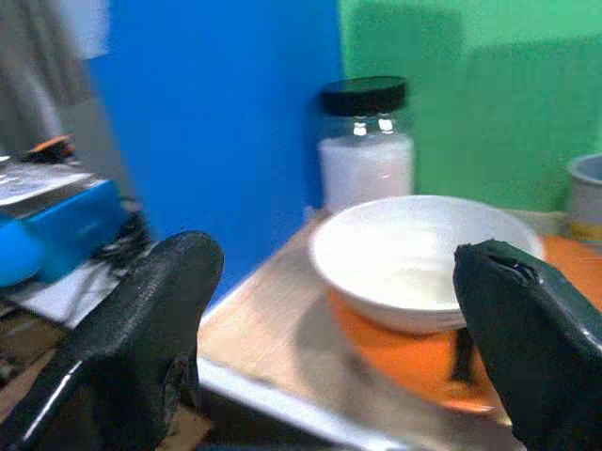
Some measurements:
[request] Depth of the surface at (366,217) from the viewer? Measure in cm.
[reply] 35cm
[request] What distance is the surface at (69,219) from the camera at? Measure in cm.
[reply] 46cm
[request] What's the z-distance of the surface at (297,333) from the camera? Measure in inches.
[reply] 13in
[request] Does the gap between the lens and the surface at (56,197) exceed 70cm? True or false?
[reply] False
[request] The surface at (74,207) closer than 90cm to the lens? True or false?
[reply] True
